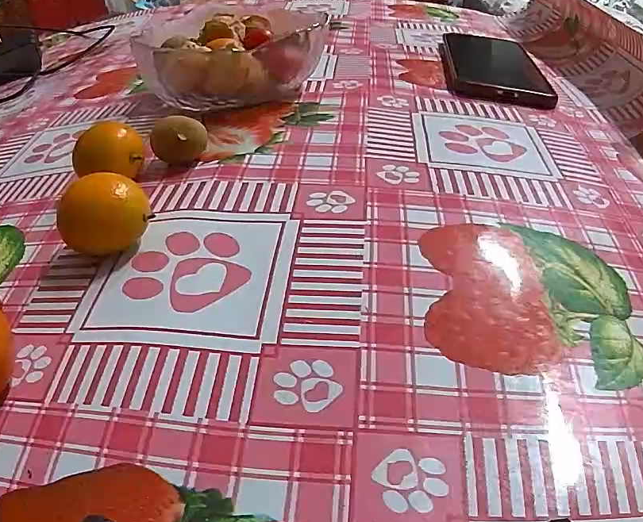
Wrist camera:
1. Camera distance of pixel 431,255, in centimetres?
Maybe 17.8 cm.
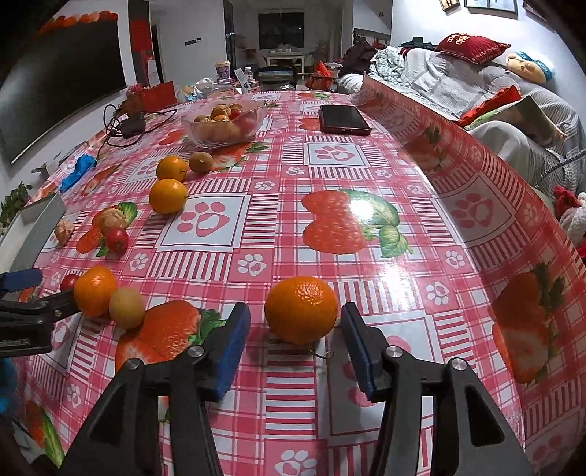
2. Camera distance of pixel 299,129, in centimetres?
Maybe 31.4 cm.
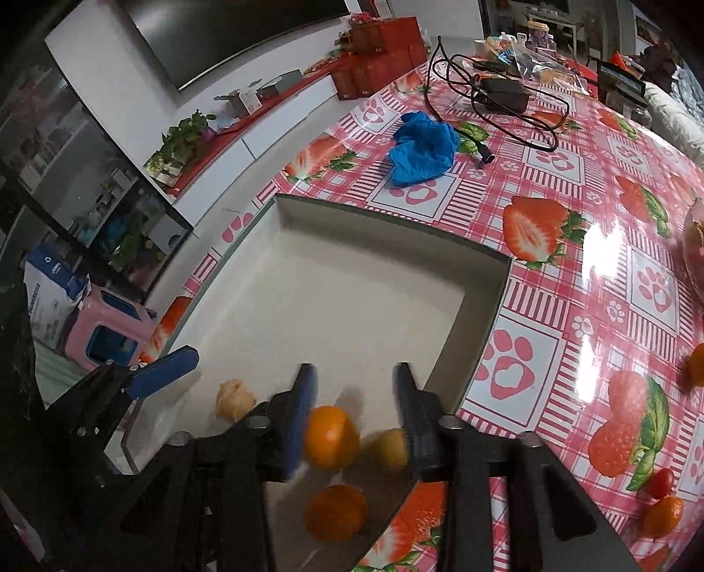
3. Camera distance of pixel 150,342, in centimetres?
Maybe 20.2 cm.
